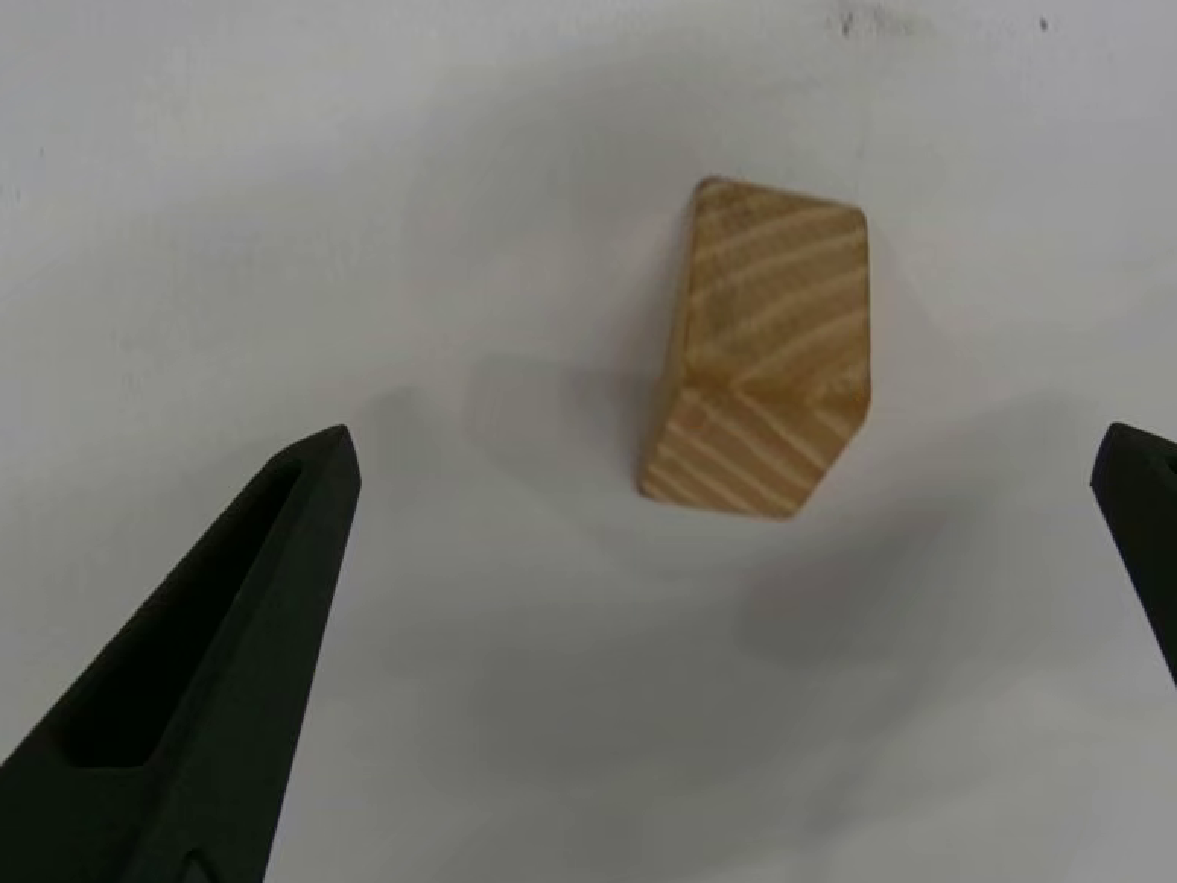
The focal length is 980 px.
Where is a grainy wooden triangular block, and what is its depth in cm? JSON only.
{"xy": [764, 347], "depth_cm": 12.7}
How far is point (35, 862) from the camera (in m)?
0.07
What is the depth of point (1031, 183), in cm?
14.4
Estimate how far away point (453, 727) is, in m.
0.17
